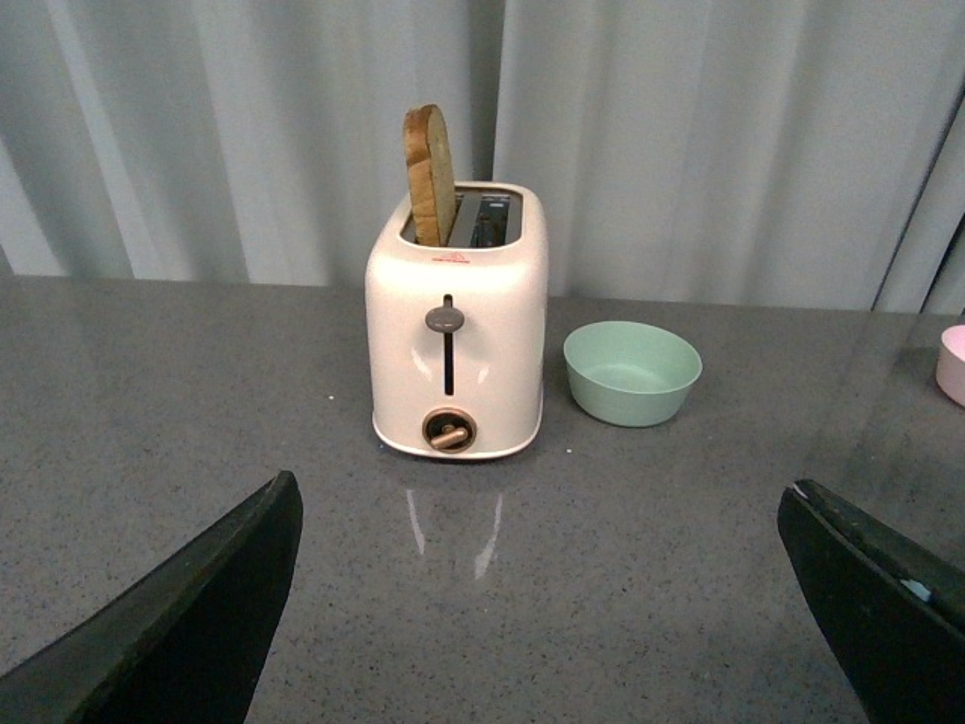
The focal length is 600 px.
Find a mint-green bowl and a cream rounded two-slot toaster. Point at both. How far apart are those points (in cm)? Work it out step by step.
Mint-green bowl: at (635, 370), depth: about 57.1 cm
Cream rounded two-slot toaster: at (457, 309), depth: about 37.6 cm
Difference in the image plane: about 16.5 cm
Depth difference = 57.1 - 37.6 = 19.5 cm
Distance = sqrt(difference in the image plane^2 + depth difference^2) = sqrt(16.5^2 + 19.5^2) = 25.5 cm
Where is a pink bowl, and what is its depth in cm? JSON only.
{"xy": [950, 376], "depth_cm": 56.2}
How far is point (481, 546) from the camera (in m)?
0.400
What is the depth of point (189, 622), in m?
0.069
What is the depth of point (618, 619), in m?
0.355
